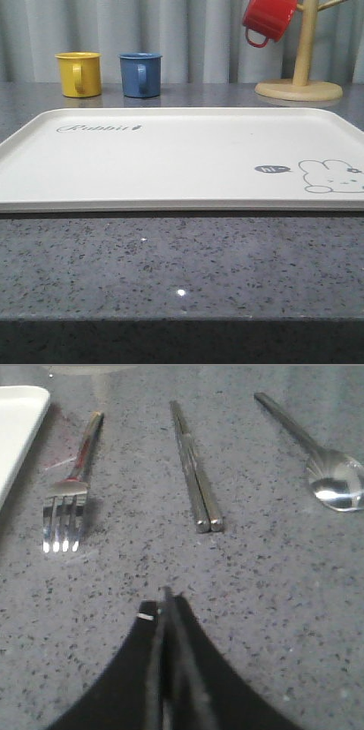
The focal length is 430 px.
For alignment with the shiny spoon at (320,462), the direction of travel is right.
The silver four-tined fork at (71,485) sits 149 mm from the gripper's fingertips.
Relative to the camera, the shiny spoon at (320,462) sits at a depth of 280 mm.
